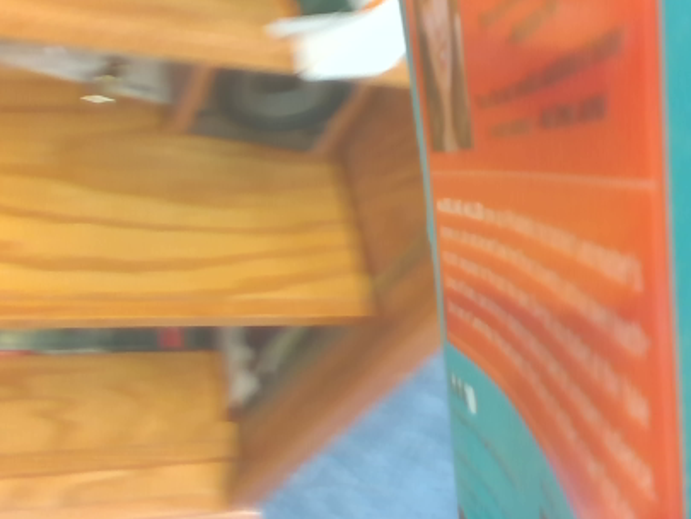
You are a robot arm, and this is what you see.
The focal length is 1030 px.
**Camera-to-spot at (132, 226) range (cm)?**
78.5 centimeters

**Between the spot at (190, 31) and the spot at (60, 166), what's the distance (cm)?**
31.8 centimeters

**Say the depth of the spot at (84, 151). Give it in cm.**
80.0 centimeters

